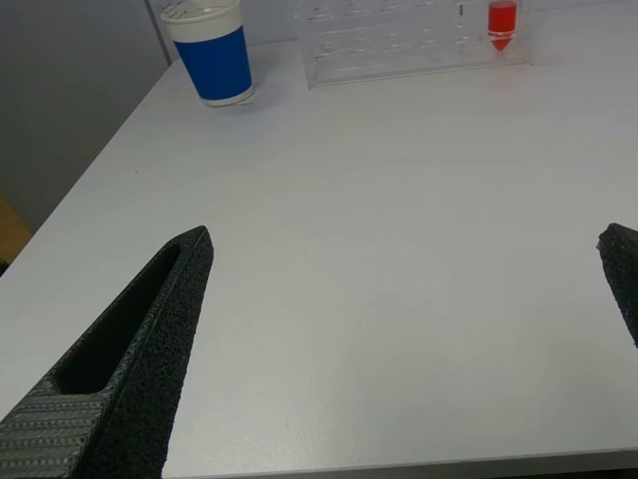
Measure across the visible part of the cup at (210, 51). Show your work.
Physical size ≈ 6.6 cm
Edge pixels: (180, 56), (246, 46)
Apparent size = √((246 - 180)² + (56 - 46)²) = 67 px
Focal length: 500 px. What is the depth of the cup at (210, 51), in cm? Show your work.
Distance = focal length · physical size / apparent size = 500 · 6.6 / 67 = 49.3 cm
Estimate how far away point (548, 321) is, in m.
0.263
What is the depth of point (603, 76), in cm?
47.5
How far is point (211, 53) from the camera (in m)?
0.495
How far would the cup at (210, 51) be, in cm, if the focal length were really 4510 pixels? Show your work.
Distance = focal length · physical size / apparent size = 4510 · 6.6 / 67 = 444.3 cm
